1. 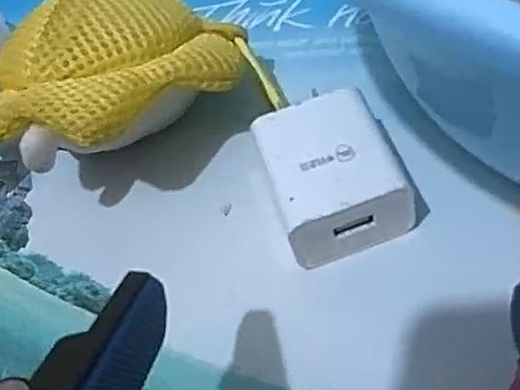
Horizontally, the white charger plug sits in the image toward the right.
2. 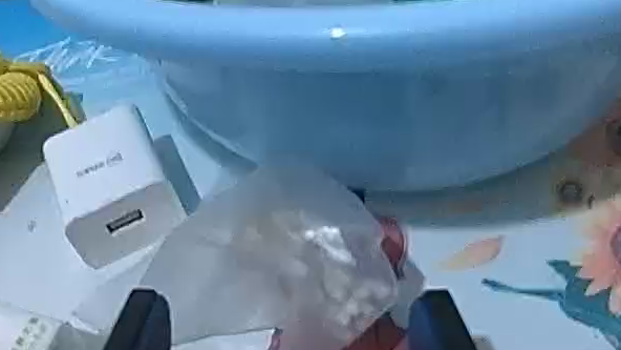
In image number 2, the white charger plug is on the left.
